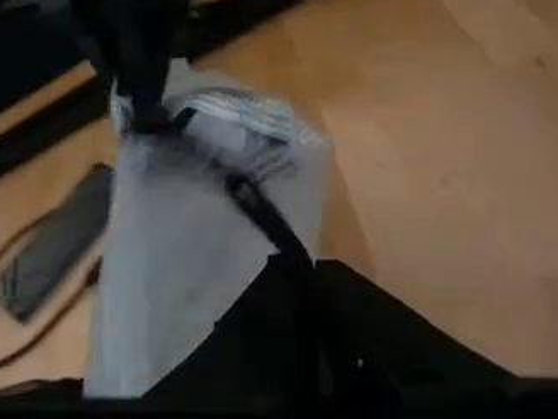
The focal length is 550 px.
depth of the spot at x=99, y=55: 11 in
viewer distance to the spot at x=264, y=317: 3 in
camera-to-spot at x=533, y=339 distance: 11 in
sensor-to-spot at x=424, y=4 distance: 19 in
